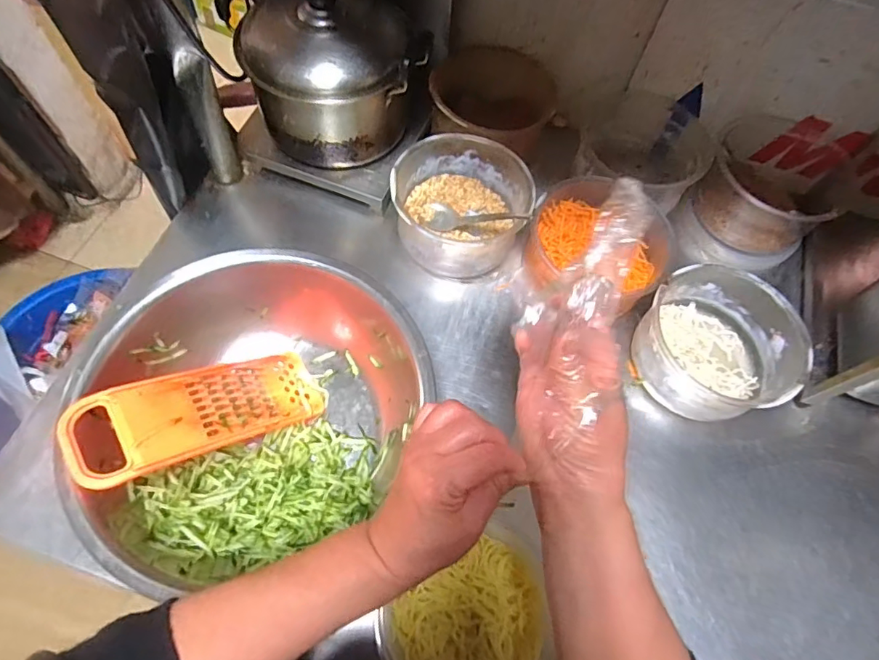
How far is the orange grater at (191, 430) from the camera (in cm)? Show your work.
Endpoints: (61, 457), (308, 372)
Physical size ≈ 26.5 cm
Size in the image = sqrt((308 - 61)^2 + (457 - 372)^2) = 261 px
Focal length ≈ 520 px
Depth = focal length * physical size / size in the image = 520 * 26.5 / 261 = 52.8 cm
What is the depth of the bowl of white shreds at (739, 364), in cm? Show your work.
Endpoints: (629, 349), (812, 349)
Physical size ≈ 22.1 cm
Size in the image = 812 - 629 = 183 px
Depth = focal length * physical size / size in the image = 520 * 22.1 / 183 = 62.8 cm
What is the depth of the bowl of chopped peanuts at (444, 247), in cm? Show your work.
Endpoints: (462, 133), (462, 280)
Physical size ≈ 19.3 cm
Size in the image = 280 - 133 = 147 px
Depth = focal length * physical size / size in the image = 520 * 19.3 / 147 = 68.3 cm
